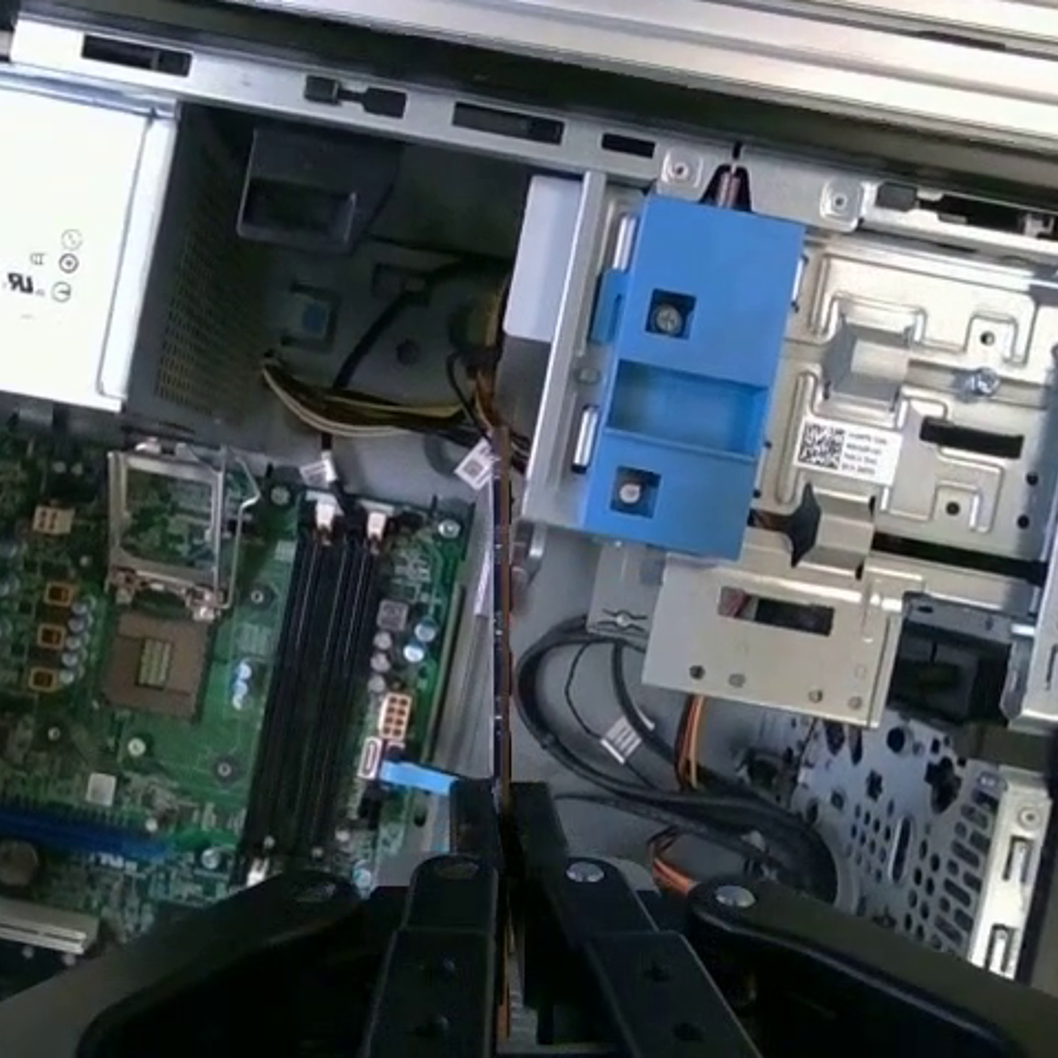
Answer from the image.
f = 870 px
> Ignore everything else; how wide is the blue drive bracket at pixel 693,318? (in cm)
4.0 centimetres
> Quick question, how long is the blue drive bracket at pixel 693,318? (in cm)
8.1 centimetres
> Who's closer to the camera, the motherboard at pixel 173,662 or the blue drive bracket at pixel 693,318?
the blue drive bracket
